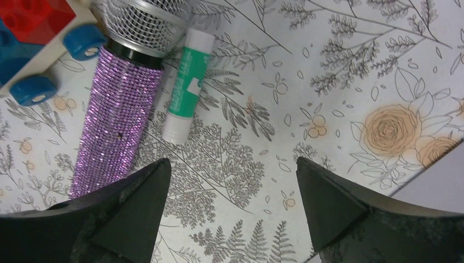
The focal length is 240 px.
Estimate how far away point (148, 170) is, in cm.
11.8
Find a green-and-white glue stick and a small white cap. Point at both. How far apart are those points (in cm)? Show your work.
Green-and-white glue stick: pixel (198, 39), depth ≈ 15.5 cm
Small white cap: pixel (178, 124), depth ≈ 17.3 cm
Gap in the image plane ≈ 5.8 cm
Depth gap = 17.3 - 15.5 = 1.8 cm
Total distance = √(gap in the image plane² + depth gap²) = √(5.8² + 1.8²) = 6.1 cm
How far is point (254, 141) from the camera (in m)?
0.188
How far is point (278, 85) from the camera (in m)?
0.174
